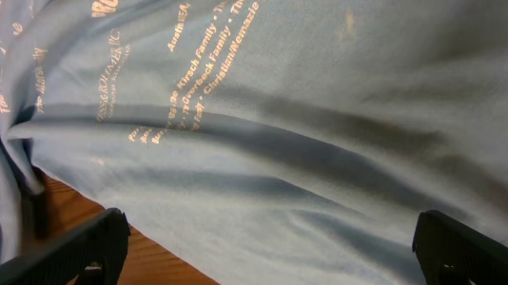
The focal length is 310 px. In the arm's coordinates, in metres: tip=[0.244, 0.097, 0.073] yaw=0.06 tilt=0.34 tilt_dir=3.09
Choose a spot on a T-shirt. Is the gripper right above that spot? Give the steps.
T-shirt: pixel (279, 94)
Going straight down, the gripper lands at: (323, 122)
Offset right in the picture ≈ -0.025 m
Offset up in the picture ≈ 0.014 m
Picture right, in the arm's axes = (cos(yaw), sin(yaw)) = (cos(0.06), sin(0.06)) = (0.998, 0.060)
Picture up, in the arm's axes = (-sin(yaw), cos(yaw)) = (-0.060, 0.998)
Move = offset right × picture right + offset up × picture up = -0.025 × (0.998, 0.060) + 0.014 × (-0.060, 0.998) = (-0.026, 0.012) m
Goal = tip + move = (0.244, 0.097) + (-0.026, 0.012) = (0.218, 0.109) m
Length of the move = √((-0.026)² + 0.012²) = 0.029 m
Lined up (within 0.02 m)? 0.029 ≥ 0.02, so no
